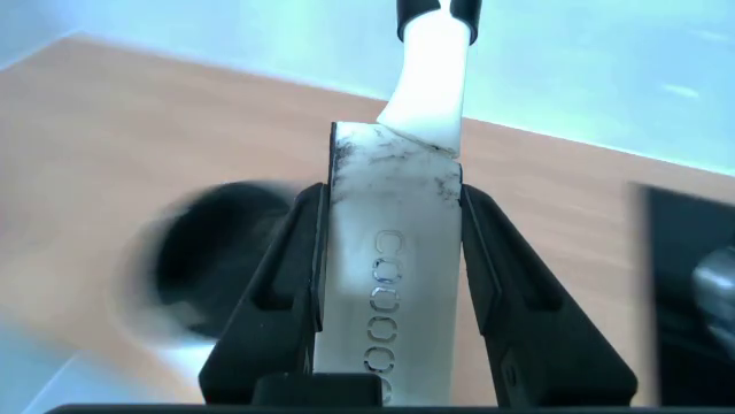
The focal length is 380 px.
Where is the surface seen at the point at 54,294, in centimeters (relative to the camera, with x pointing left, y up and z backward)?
(38.1, -10.9, -45.7)

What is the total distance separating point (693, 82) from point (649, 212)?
163 mm

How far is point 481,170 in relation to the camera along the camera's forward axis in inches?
21.42

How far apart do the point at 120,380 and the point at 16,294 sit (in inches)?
7.99

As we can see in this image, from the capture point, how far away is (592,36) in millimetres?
453

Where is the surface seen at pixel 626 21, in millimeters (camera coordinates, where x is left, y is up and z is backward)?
(-299, 212, -428)

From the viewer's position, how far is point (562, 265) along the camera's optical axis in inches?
17.52

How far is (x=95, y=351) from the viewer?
0.408 metres

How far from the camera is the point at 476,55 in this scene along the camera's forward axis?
1.716 feet

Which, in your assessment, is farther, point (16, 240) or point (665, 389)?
point (16, 240)

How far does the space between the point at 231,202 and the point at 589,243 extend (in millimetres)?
421

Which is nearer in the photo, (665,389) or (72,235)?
(665,389)

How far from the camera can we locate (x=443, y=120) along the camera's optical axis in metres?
0.130

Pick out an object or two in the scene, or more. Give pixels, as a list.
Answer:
- knife (396, 293)
- holder (201, 282)

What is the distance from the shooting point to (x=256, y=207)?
0.319 metres

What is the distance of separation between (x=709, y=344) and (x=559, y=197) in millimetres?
220

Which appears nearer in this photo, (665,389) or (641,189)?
(665,389)

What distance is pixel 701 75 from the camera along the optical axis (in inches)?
17.29
